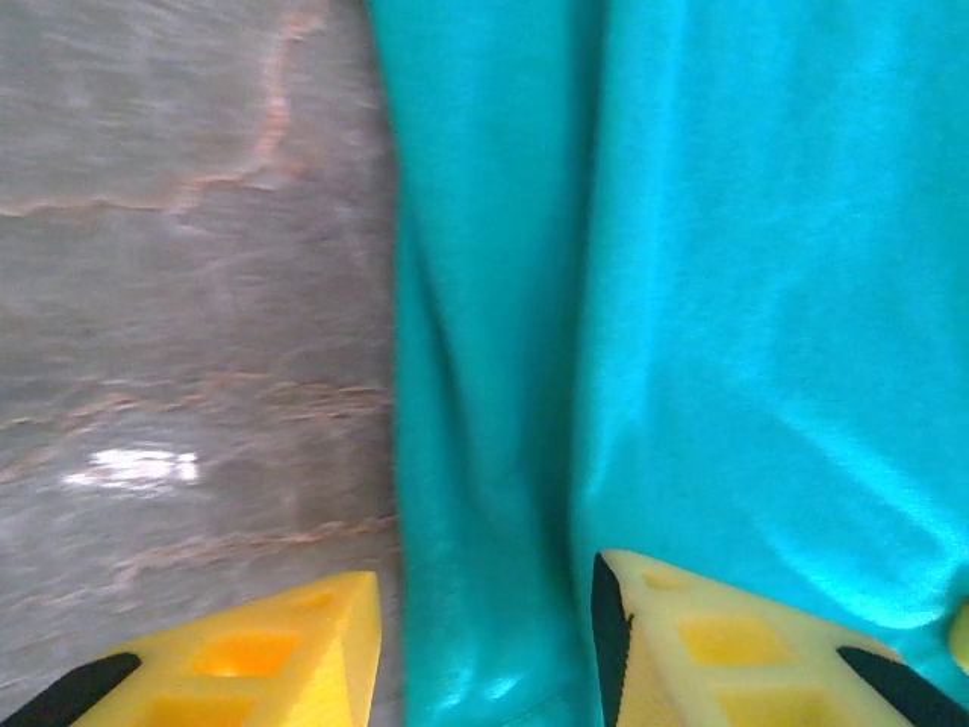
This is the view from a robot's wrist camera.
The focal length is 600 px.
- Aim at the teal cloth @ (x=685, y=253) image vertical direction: Up.
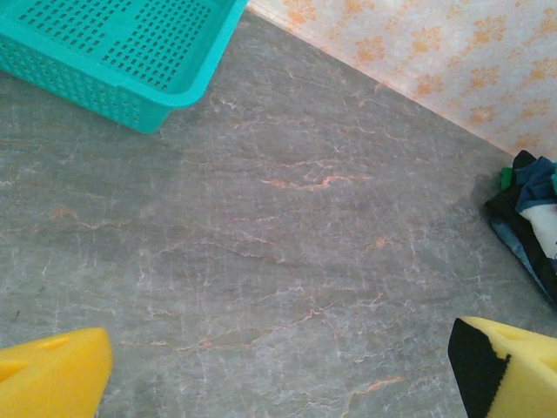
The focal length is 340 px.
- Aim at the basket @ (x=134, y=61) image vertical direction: Up.
